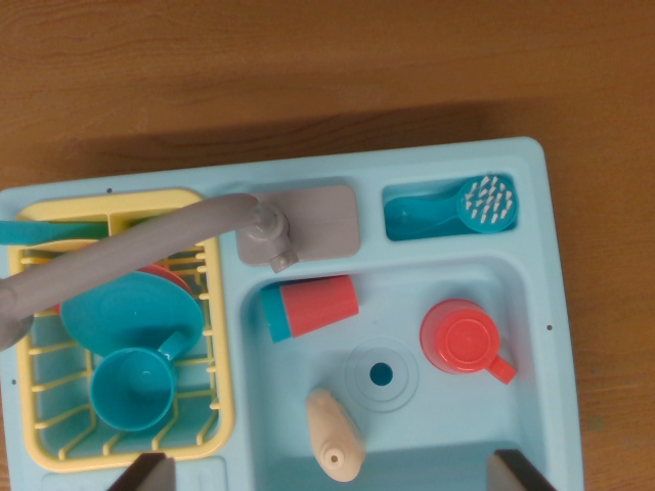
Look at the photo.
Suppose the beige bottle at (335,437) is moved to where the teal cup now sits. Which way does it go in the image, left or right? left
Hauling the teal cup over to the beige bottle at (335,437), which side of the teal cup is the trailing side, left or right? left
